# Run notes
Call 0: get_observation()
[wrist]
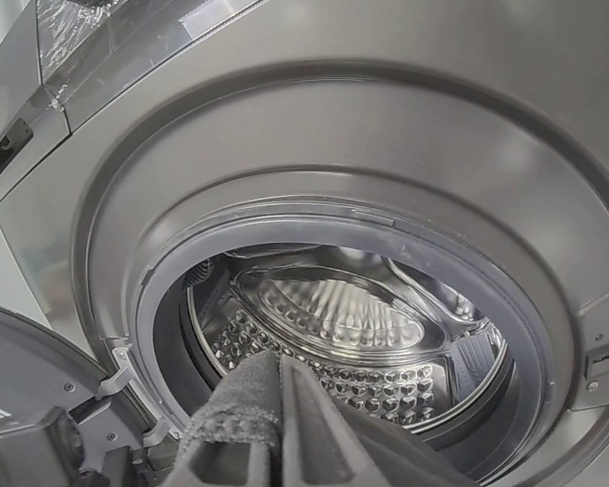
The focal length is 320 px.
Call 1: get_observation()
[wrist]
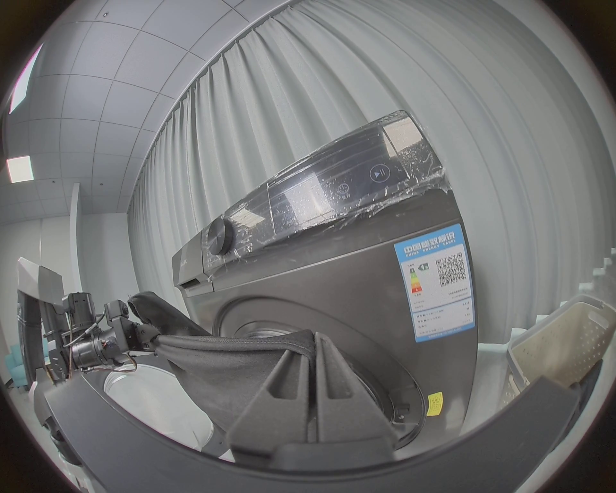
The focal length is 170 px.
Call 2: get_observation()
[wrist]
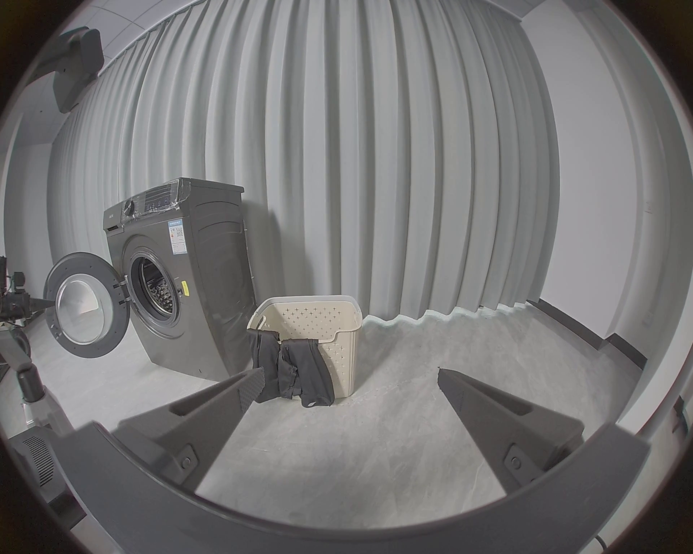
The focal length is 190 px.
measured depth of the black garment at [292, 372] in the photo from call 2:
52.9 centimeters
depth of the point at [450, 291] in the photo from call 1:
12.6 centimeters
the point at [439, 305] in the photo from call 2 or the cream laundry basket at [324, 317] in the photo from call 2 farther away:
the point at [439, 305] in the photo from call 2
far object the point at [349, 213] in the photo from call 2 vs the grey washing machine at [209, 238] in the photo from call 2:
the point at [349, 213] in the photo from call 2
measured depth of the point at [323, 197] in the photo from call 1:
16.6 centimeters
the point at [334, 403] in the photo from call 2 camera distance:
65.2 centimeters
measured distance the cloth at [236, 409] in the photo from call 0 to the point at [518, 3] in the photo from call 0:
16.8 centimeters
